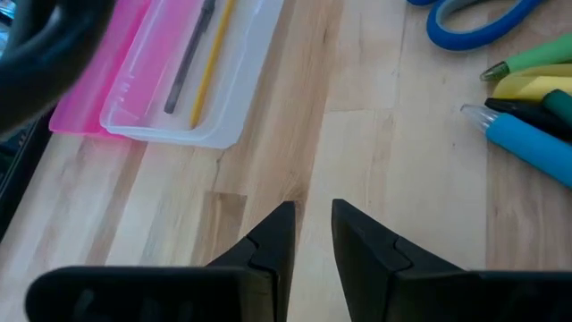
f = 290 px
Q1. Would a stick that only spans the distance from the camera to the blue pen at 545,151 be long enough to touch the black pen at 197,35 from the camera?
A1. no

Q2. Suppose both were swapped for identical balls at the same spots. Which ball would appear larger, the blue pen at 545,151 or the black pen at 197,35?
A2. the blue pen

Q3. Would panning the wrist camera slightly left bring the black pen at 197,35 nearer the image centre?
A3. yes

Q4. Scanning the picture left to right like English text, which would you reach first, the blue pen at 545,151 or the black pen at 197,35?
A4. the black pen

